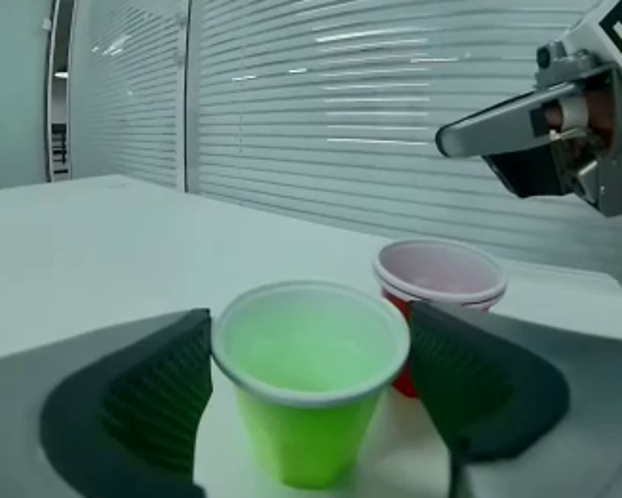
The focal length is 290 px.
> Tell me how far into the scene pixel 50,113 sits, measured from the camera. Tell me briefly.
About 153.9 centimetres.
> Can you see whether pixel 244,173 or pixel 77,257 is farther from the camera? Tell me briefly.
That would be pixel 244,173.
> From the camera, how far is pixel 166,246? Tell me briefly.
I'd say 42.2 centimetres.
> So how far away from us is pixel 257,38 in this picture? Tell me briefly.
Depth: 45.5 centimetres.
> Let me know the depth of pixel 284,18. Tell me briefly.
41.5 centimetres or so.
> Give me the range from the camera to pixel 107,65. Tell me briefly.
Estimated at 76.3 centimetres.
